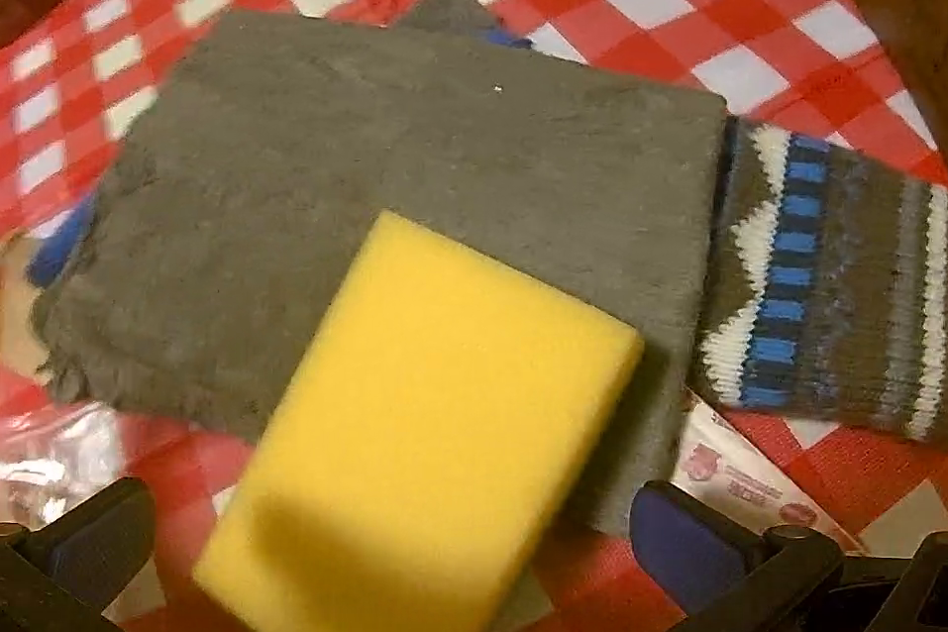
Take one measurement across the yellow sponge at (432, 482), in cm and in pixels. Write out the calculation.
True span ≈ 6.9 cm
Edges: (278, 402), (542, 540)
Apparent span = sqrt((542 - 278)^2 + (540 - 402)^2) = 298 px
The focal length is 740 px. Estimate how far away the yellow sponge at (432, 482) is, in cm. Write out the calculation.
Distance = focal length * true span / apparent span = 740 * 6.9 / 298 = 17.1 cm
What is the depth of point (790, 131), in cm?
22.1
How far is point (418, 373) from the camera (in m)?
0.17
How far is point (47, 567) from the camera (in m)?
0.09
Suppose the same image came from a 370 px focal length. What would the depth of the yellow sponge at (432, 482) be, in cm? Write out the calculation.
Distance = focal length * true span / apparent span = 370 * 6.9 / 298 = 8.6 cm
